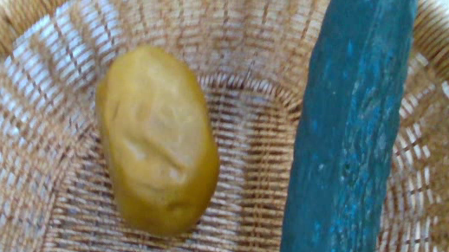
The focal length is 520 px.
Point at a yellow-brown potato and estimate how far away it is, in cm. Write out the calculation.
Position in the image: (161, 151)
Endpoints: (137, 48), (179, 232)
Apparent size = √((179 − 137)² + (232 − 48)²) = 189 px
Physical size ≈ 8.8 cm
Depth = focal length × physical size ÷ apparent size = 520 × 8.8 ÷ 189 = 24.2 cm
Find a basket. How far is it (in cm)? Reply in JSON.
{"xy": [38, 242], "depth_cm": 28.1}
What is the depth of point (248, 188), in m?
0.282
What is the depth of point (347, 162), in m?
0.155
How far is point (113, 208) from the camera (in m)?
0.287
